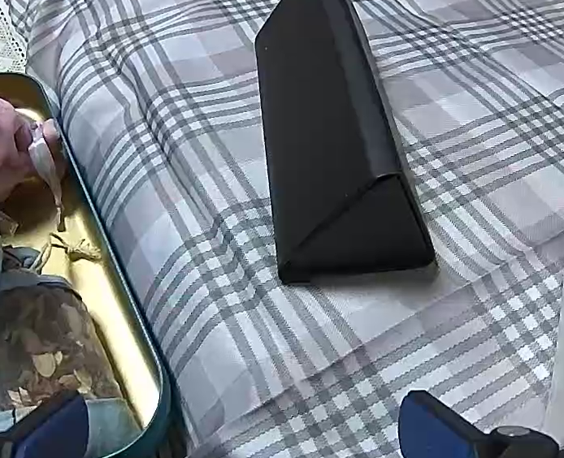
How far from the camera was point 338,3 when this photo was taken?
27.4 centimetres

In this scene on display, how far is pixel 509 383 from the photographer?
0.221 m

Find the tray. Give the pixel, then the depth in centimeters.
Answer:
(144, 309), 29.3 centimeters

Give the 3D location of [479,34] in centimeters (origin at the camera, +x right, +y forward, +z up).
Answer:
(13.4, 38.1, 13.2)

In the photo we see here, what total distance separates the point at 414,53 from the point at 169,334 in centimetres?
22.1

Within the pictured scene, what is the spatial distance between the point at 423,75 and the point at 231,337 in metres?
0.195

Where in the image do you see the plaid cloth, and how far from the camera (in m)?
[517, 0], 0.426 m

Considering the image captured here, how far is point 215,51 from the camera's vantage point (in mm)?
354

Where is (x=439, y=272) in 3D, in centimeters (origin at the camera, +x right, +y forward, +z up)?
(6.6, 25.0, -1.8)

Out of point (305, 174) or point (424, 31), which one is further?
point (424, 31)

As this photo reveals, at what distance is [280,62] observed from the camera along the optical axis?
30.5 cm

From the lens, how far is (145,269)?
11.52 inches

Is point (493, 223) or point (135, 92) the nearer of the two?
point (493, 223)

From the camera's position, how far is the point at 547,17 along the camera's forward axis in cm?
41.1

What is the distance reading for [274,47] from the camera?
0.316m

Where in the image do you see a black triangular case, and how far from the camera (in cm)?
(338, 130), 23.6 cm

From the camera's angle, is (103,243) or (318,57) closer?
(318,57)

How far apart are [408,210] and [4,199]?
0.239 m

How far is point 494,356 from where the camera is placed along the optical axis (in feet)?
0.747

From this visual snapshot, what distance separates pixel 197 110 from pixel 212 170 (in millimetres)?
44
